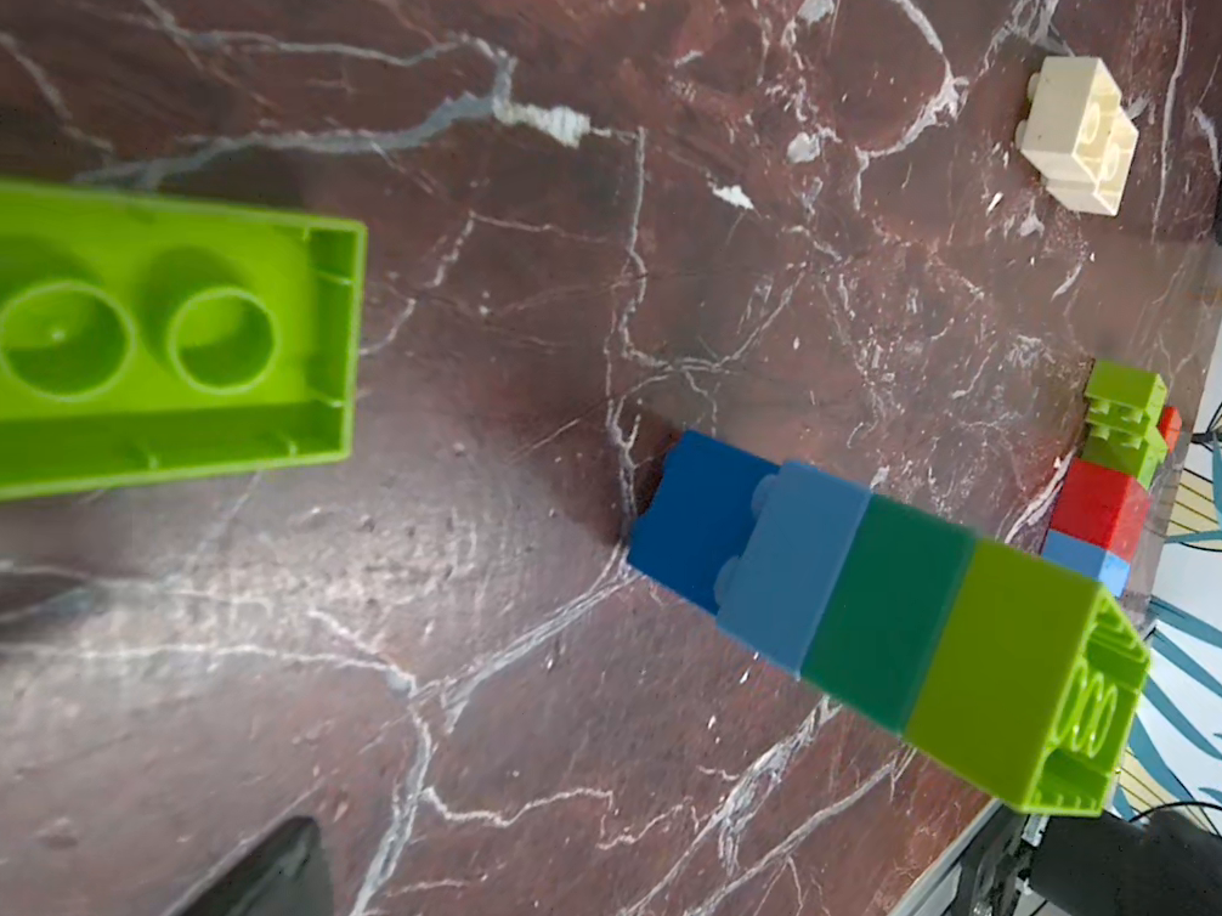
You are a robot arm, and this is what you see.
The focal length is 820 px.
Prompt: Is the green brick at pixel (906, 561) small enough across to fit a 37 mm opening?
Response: Yes

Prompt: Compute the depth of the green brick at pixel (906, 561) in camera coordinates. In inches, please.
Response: 5.1

